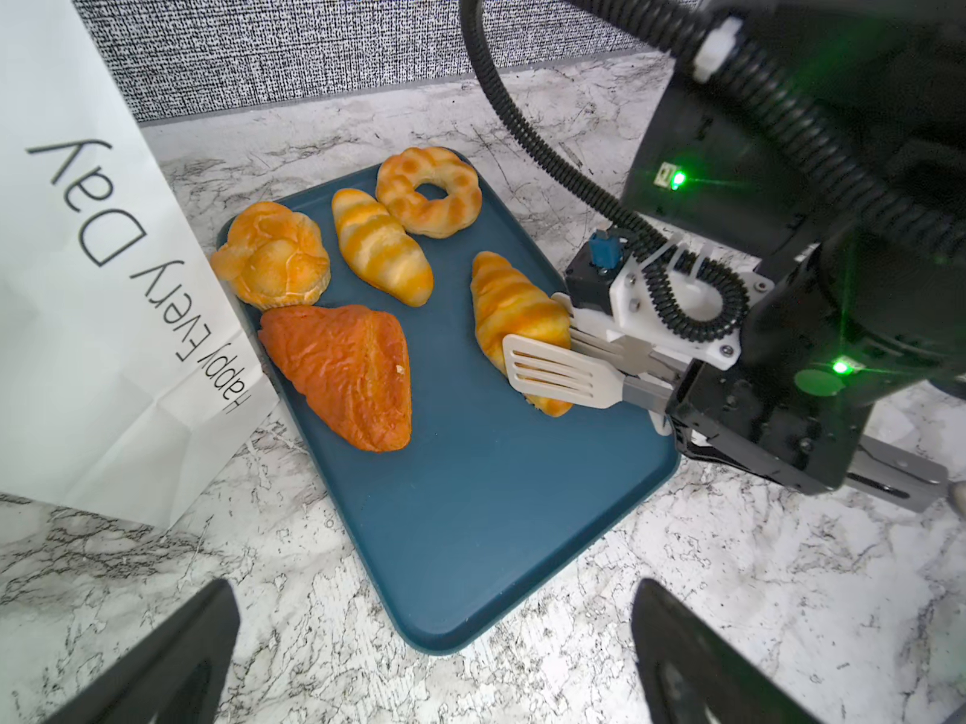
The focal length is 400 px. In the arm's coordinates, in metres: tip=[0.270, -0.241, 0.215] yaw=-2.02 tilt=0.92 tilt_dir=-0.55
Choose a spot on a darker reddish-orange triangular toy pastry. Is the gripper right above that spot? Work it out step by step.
Darker reddish-orange triangular toy pastry: pixel (338, 353)
Where the gripper would land: (388, 586)
Offset right in the image ≈ -0.043 m
Offset up in the image ≈ 0.142 m
Image right, in the arm's axes = (cos(yaw), sin(yaw)) = (cos(-2.02), sin(-2.02)) = (-0.434, -0.901)
Image up, in the arm's axes = (-sin(yaw), cos(yaw)) = (0.901, -0.434)
Move = offset right × image right + offset up × image up = -0.043 × (-0.434, -0.901) + 0.142 × (0.901, -0.434) = (0.147, -0.023) m
New position = tip + move = (0.270, -0.241) + (0.147, -0.023) = (0.417, -0.264) m
Length of the move = √(0.147² + (-0.023)²) = 0.149 m
Lined up (within 0.02 m)? 0.149 ≥ 0.02, so no
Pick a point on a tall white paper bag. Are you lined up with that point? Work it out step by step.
Tall white paper bag: pixel (48, 368)
Where the gripper would land: (388, 586)
Offset right in the image ≈ -0.131 m
Offset up in the image ≈ 0.070 m
Image right, in the arm's axes = (cos(yaw), sin(yaw)) = (cos(-2.02), sin(-2.02)) = (-0.434, -0.901)
Image up, in the arm's axes = (-sin(yaw), cos(yaw)) = (0.901, -0.434)
Move = offset right × image right + offset up × image up = -0.131 × (-0.434, -0.901) + 0.070 × (0.901, -0.434) = (0.120, 0.088) m
New position = tip + move = (0.270, -0.241) + (0.120, 0.088) = (0.390, -0.153) m
Length of the move = √(0.120² + 0.088²) = 0.149 m
Lined up (within 0.02 m)? 0.149 ≥ 0.02, so no
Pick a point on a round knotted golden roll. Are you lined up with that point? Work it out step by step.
Round knotted golden roll: pixel (419, 167)
Where the gripper would land: (388, 586)
Offset right in the image ≈ 0.017 m
Offset up in the image ≈ 0.350 m
Image right, in the arm's axes = (cos(yaw), sin(yaw)) = (cos(-2.02), sin(-2.02)) = (-0.434, -0.901)
Image up, in the arm's axes = (-sin(yaw), cos(yaw)) = (0.901, -0.434)
Move = offset right × image right + offset up × image up = 0.017 × (-0.434, -0.901) + 0.350 × (0.901, -0.434) = (0.308, -0.167) m
New position = tip + move = (0.270, -0.241) + (0.308, -0.167) = (0.578, -0.408) m
Length of the move = √(0.308² + (-0.167)²) = 0.350 m
Lined up (within 0.02 m)? 0.350 ≥ 0.02, so no
